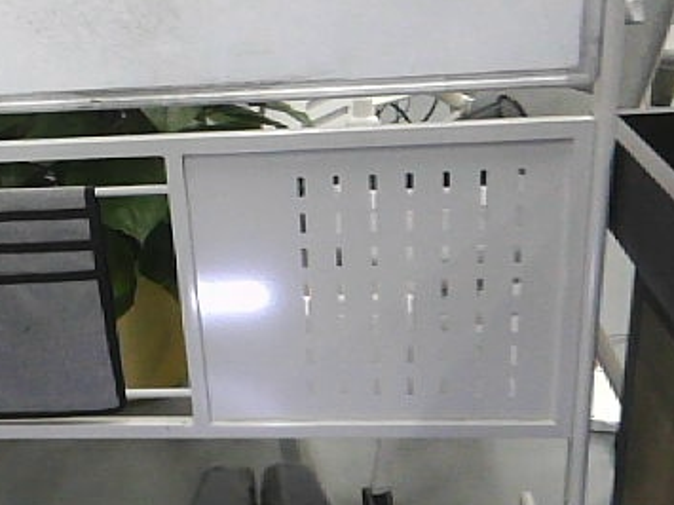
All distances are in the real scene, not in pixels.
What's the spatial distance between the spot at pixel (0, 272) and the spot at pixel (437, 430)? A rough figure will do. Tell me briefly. Best guess: 55 centimeters.
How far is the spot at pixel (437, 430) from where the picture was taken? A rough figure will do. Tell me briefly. Looks like 113 centimeters.
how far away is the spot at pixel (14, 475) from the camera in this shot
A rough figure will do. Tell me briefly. Close to 174 centimeters.
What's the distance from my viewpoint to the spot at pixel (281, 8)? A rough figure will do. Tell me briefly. Approximately 97 centimeters.
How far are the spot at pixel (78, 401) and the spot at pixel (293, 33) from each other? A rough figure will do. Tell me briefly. Straight line: 52 centimeters.
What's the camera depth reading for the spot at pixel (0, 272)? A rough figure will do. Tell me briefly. 106 centimeters, roughly.
